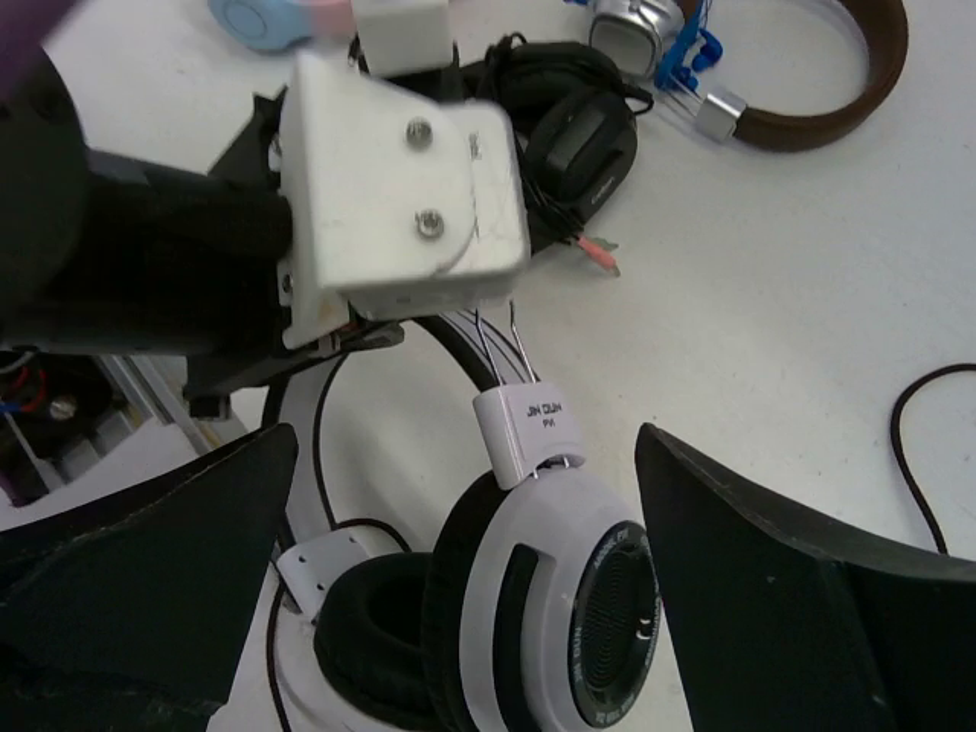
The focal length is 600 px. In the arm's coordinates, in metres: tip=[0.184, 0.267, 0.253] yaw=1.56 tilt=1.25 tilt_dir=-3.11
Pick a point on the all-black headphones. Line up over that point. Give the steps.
All-black headphones: at (565, 95)
Spot straight below the gripper: (496, 483)
Gap right in the image ≈ 0.031 m
Gap up in the image ≈ 0.249 m
Image right, in the arm's axes = (cos(yaw), sin(yaw)) = (cos(1.56), sin(1.56)) = (0.011, 1.000)
Image up, in the arm's axes = (-sin(yaw), cos(yaw)) = (-1.000, 0.011)
Move = gap right · image right + gap up · image up = 0.031 · (0.011, 1.000) + 0.249 · (-1.000, 0.011) = (-0.249, 0.034) m
New position = tip + move = (0.184, 0.267) + (-0.249, 0.034) = (-0.065, 0.301) m
Length of the move = √((-0.249)² + 0.034²) = 0.251 m
Lined up already (within 0.02 m)? 0.251 ≥ 0.02, so no
